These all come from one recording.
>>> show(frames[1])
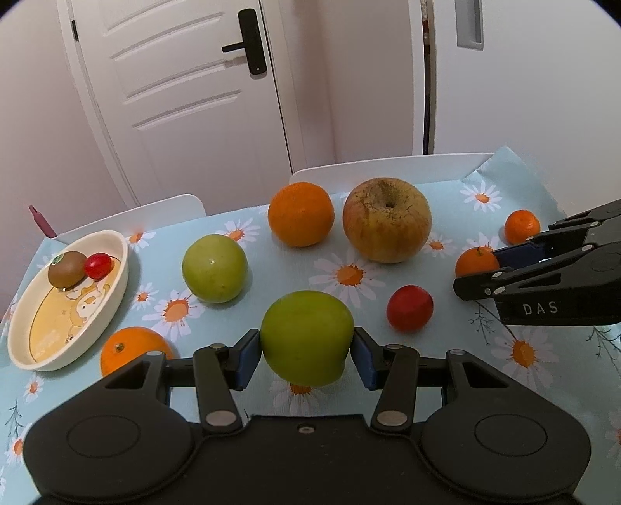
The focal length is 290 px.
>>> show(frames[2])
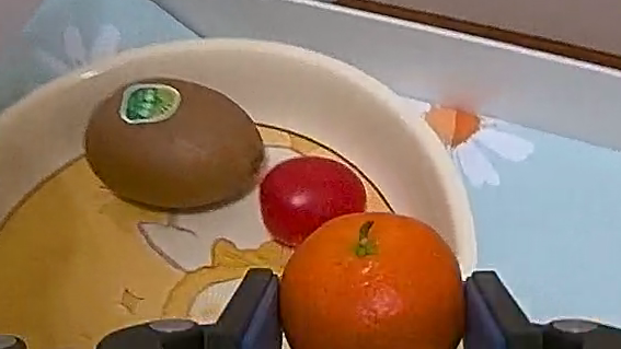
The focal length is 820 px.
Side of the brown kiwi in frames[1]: left.
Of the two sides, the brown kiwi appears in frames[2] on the left.
